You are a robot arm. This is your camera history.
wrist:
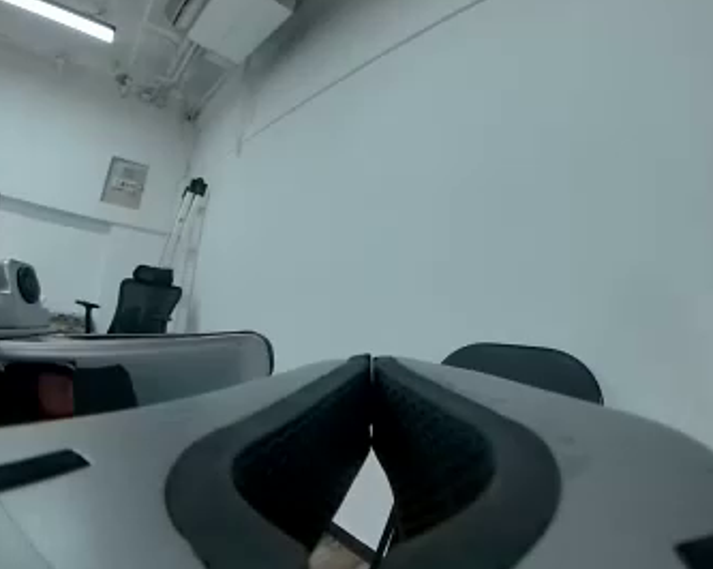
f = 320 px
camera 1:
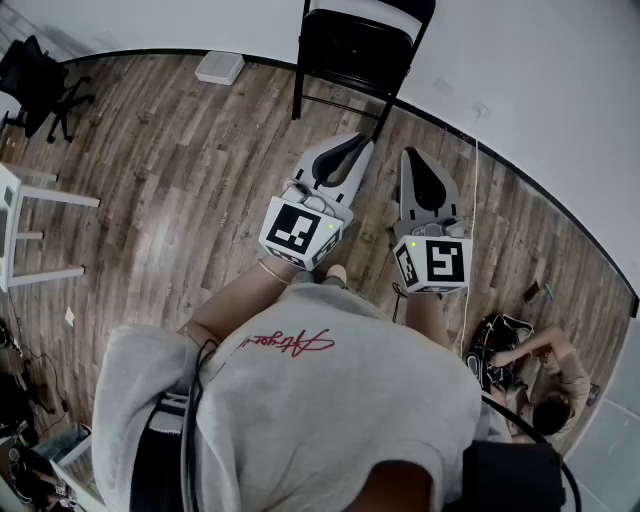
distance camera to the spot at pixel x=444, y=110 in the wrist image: 897 millimetres
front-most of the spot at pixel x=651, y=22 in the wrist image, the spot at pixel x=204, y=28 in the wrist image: the spot at pixel x=651, y=22 in the wrist image
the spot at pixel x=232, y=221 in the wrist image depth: 1964 millimetres
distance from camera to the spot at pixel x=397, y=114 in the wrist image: 1035 millimetres
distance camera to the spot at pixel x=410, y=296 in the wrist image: 992 millimetres
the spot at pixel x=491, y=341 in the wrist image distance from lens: 810 millimetres
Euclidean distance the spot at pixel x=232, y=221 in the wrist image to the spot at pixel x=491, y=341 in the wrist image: 1696 millimetres
